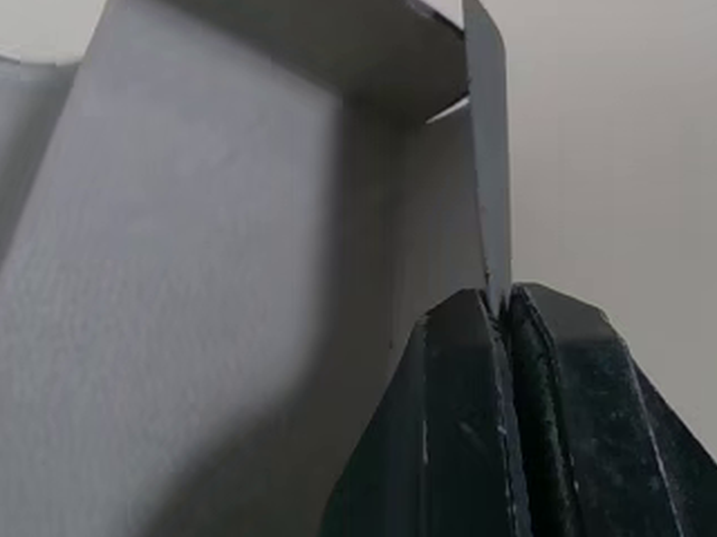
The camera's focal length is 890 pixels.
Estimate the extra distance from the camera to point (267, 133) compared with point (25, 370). I'd say 2.9 cm.
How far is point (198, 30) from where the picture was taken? I'd estimate 12.7 cm.
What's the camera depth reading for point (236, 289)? Approximately 11.1 cm.
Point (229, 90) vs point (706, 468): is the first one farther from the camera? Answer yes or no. yes
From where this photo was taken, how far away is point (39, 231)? It's 10.3 cm away.
